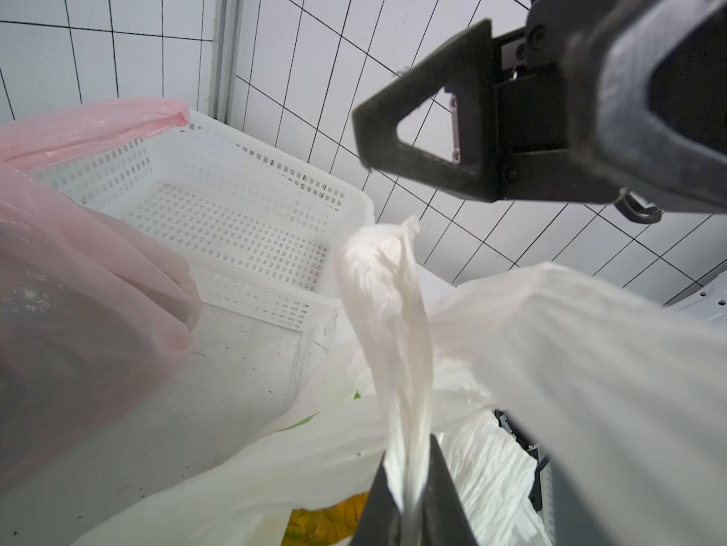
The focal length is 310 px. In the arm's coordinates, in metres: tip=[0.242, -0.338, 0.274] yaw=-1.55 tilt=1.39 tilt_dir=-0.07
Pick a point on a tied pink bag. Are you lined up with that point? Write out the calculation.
Tied pink bag: at (77, 305)
Spot straight below the gripper: below the image
Gap right in the image ≈ -0.176 m
Gap up in the image ≈ 0.103 m
Image right, in the arm's axes = (cos(yaw), sin(yaw)) = (cos(-1.55), sin(-1.55)) = (0.021, -1.000)
Image up, in the arm's axes = (-sin(yaw), cos(yaw)) = (1.000, 0.021)
Move = gap right × image right + gap up × image up = -0.176 × (0.021, -1.000) + 0.103 × (1.000, 0.021) = (0.099, 0.178) m
Target = tip + move = (0.242, -0.338) + (0.099, 0.178) = (0.341, -0.160) m
Length of the move = √(0.099² + 0.178²) = 0.204 m
Lined up (within 0.02 m)? 0.204 ≥ 0.02, so no
